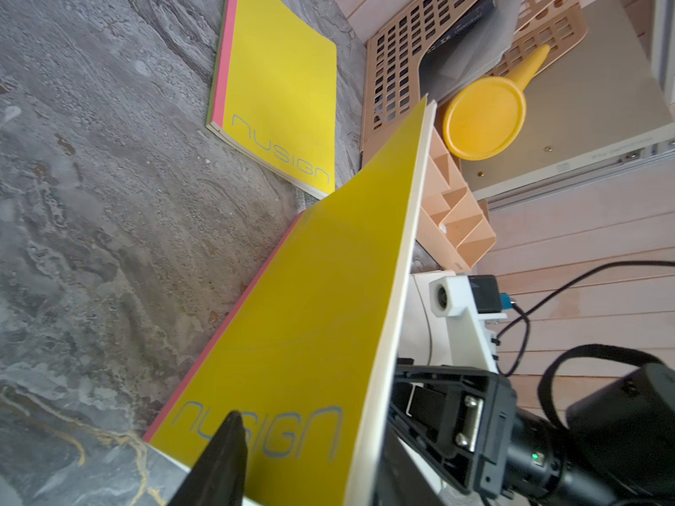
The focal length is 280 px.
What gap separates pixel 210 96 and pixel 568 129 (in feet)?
1.576

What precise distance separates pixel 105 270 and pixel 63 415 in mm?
68

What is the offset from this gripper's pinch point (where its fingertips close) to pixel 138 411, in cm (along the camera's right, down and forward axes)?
(-9.8, 3.0, 4.9)

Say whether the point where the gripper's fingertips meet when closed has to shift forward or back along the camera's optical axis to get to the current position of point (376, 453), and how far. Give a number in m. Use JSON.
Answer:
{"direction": "back", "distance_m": 0.025}

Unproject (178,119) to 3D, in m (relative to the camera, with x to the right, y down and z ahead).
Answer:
(-0.120, -0.093, 0.201)

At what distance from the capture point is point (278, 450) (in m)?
0.082

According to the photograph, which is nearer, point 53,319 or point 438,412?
point 53,319

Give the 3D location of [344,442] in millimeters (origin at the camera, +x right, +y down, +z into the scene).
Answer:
(1, 45, 71)

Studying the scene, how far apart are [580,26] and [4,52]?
64.8cm

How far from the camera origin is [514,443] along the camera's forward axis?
0.190 metres

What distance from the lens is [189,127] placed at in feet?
0.682

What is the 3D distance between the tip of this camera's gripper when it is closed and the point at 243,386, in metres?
0.043

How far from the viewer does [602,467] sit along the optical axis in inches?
7.48

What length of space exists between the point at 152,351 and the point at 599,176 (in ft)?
3.270

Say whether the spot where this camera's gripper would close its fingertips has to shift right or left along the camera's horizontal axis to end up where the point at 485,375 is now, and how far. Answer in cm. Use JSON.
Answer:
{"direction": "right", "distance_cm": 9.6}

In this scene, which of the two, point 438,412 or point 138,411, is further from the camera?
point 438,412

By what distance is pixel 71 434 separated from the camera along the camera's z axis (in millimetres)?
119

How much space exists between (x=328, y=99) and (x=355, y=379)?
0.329 m

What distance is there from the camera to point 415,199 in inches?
4.74

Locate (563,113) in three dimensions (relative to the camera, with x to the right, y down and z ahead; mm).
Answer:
(318, -186, 452)

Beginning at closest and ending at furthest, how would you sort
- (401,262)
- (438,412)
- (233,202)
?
(401,262), (438,412), (233,202)

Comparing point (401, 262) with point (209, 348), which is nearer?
point (401, 262)

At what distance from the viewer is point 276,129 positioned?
0.887 ft

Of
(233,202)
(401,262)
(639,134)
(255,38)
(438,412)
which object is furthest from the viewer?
(639,134)

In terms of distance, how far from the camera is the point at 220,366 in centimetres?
15.3

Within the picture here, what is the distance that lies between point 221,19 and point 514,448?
39.6 centimetres

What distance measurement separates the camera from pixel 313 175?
29.6cm
